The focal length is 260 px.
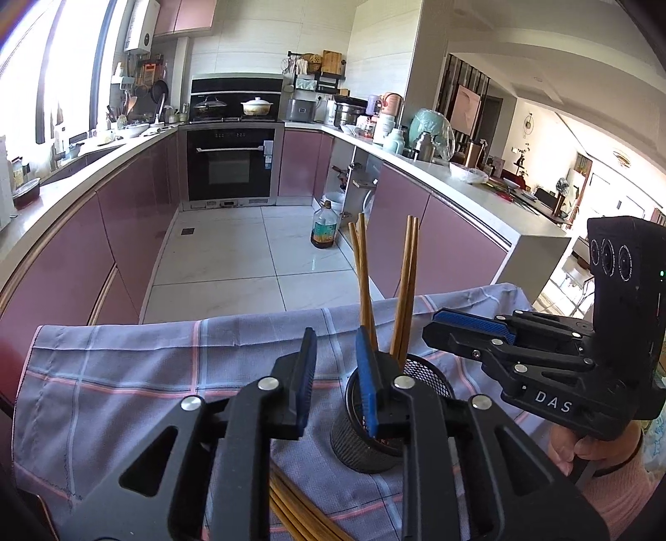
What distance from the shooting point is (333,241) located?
188.3 cm

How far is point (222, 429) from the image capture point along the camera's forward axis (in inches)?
2.45

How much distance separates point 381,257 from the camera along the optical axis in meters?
1.37

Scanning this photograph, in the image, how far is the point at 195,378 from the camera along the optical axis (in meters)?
0.23

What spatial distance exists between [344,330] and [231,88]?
255.6cm

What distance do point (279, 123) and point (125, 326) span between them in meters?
2.08

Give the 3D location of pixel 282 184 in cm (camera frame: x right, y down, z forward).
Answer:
(-48.6, -78.5, 224.8)

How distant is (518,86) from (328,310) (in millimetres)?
4829

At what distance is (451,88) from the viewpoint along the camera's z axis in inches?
103.93

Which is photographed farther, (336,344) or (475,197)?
(475,197)

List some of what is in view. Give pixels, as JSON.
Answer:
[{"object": "mesh holder", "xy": [362, 435]}]

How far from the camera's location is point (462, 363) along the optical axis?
308mm

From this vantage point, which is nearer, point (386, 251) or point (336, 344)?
point (336, 344)

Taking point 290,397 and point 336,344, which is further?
point 336,344

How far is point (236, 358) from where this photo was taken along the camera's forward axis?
266mm

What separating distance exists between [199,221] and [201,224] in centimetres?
4.4

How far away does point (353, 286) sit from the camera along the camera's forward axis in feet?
5.23

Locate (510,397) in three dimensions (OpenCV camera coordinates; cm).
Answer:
(9.0, 6.6, 9.6)
